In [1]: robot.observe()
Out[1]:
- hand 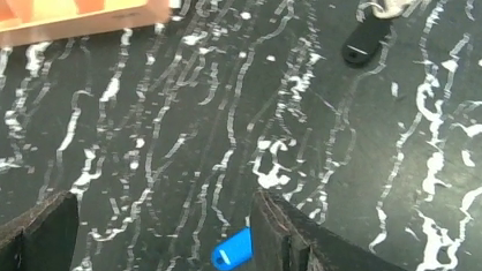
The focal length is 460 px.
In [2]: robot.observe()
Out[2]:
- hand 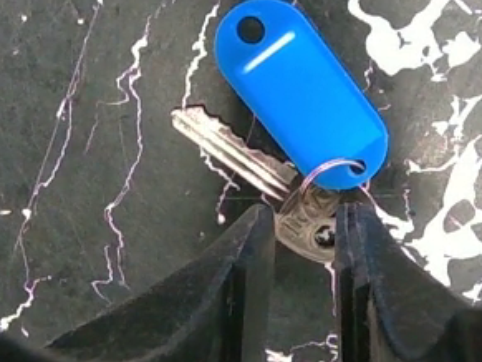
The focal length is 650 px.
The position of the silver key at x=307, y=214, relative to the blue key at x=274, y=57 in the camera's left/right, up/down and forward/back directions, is 0.006 m to the right, 0.035 m down and 0.020 m forward.
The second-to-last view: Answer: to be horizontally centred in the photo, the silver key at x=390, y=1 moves left.
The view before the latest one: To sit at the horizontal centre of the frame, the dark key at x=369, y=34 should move left.
